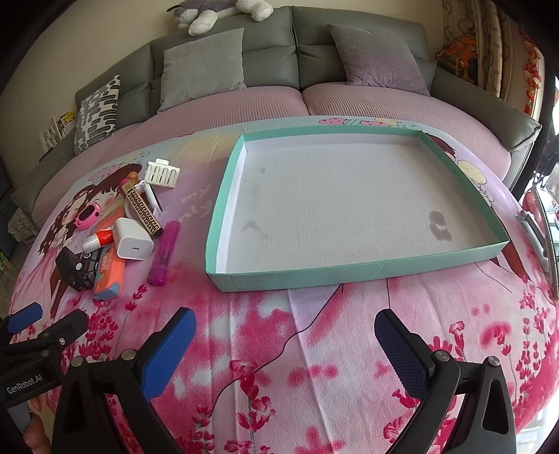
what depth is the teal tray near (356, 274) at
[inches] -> 5.8 in
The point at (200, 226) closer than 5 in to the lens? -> no
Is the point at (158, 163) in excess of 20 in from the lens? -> no
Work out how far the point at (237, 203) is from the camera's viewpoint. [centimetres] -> 23.2 cm
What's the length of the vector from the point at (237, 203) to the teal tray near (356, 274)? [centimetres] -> 15.1 cm
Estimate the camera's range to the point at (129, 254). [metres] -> 0.186 m
